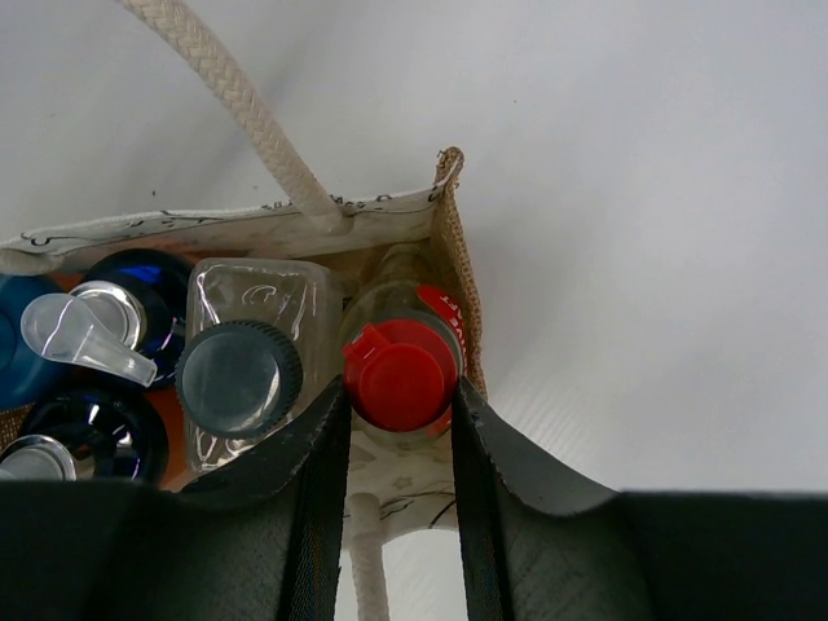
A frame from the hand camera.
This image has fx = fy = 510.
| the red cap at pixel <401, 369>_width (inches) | 1 |
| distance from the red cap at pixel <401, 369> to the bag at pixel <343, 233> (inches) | 3 |
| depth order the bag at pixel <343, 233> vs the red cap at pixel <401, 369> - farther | bag |
